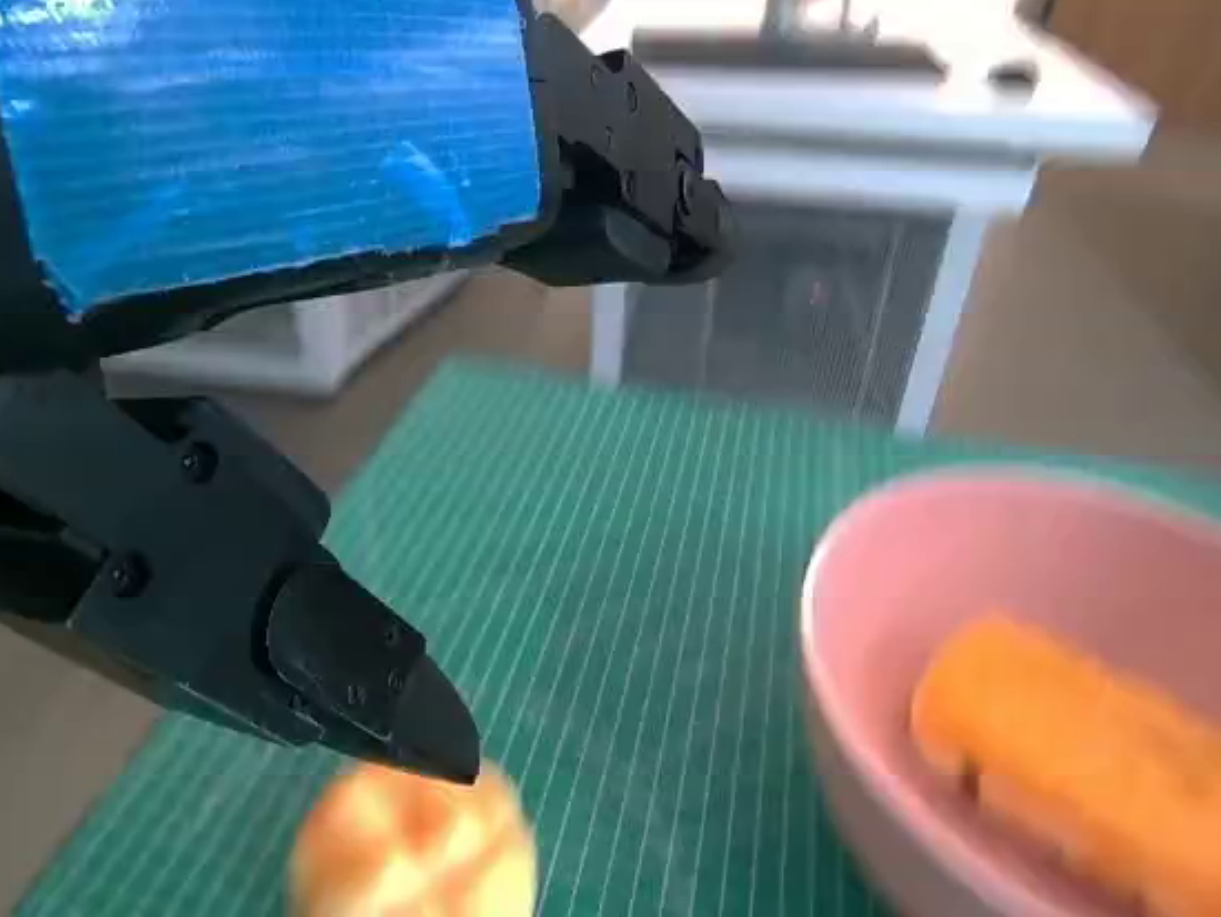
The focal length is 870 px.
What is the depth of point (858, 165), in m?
0.864
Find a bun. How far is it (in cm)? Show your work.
Position in the image: (418, 853)
Edge pixels: (296, 840), (533, 840)
Size in pixels = 533 − 296 = 237 px
Actual size ≈ 7.3 cm
Distance = focal length × actual size / size in pixels = 870 × 7.3 / 237 = 26.8 cm
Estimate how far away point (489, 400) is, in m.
0.540
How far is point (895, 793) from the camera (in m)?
0.210
